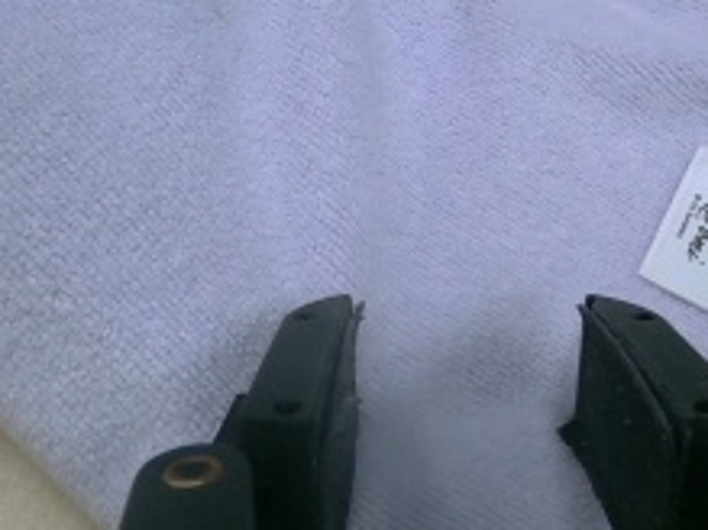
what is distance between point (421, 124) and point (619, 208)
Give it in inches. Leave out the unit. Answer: 1.9
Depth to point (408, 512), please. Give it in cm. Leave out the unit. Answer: 9.9
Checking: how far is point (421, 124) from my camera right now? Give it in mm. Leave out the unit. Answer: 149
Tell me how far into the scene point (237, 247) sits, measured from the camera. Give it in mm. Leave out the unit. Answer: 109
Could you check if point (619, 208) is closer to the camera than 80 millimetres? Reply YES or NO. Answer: NO
